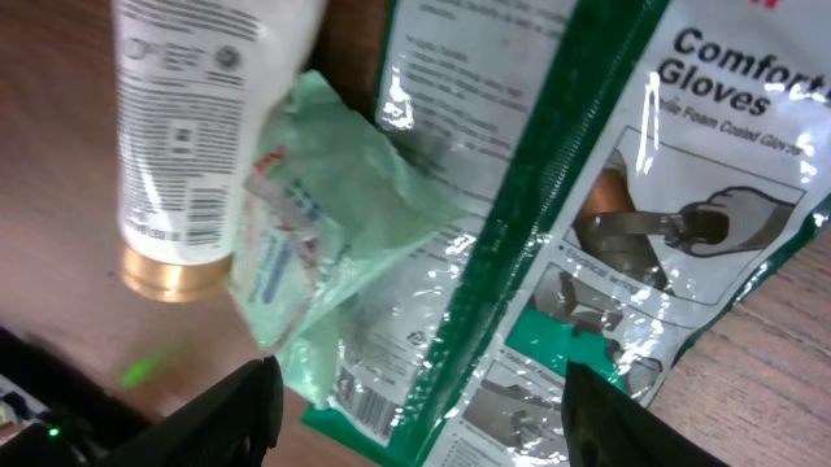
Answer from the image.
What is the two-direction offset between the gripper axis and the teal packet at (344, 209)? Left by 0.021 m; up by 0.022 m
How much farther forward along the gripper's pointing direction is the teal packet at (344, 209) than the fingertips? About 0.052 m
